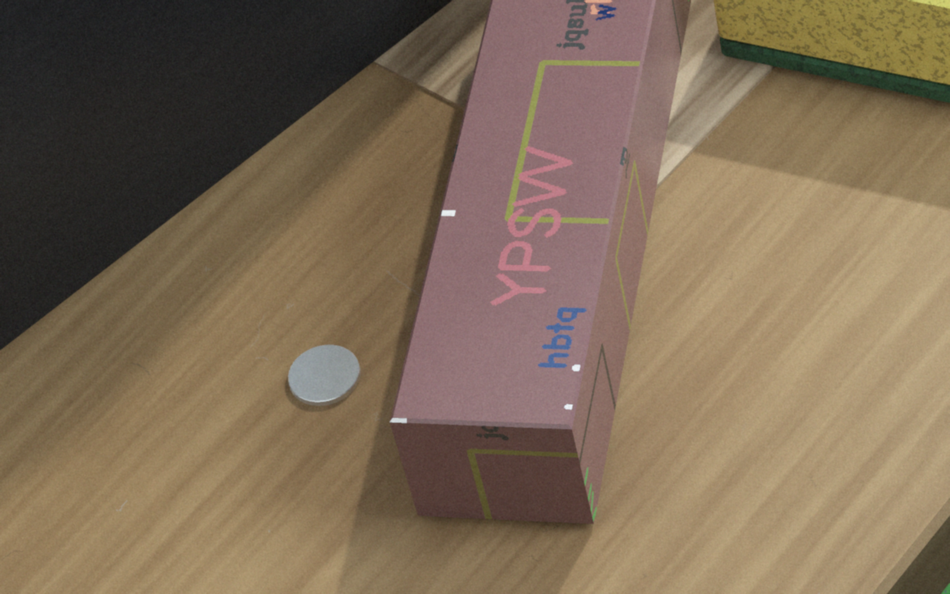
the box near (538, 260) depth (from camera) (inches) = 30.8
range to the coin near (323, 375) (inches) = 32.3
the spot at pixel (88, 447) range from camera (inches) = 32.3
the spot at pixel (142, 232) distance to camera (inches) = 33.9
the spot at pixel (589, 282) z distance from camera (inches) = 30.5
the spot at pixel (358, 260) camera depth (inches) = 33.3
the spot at pixel (692, 380) z-depth (inches) = 31.6
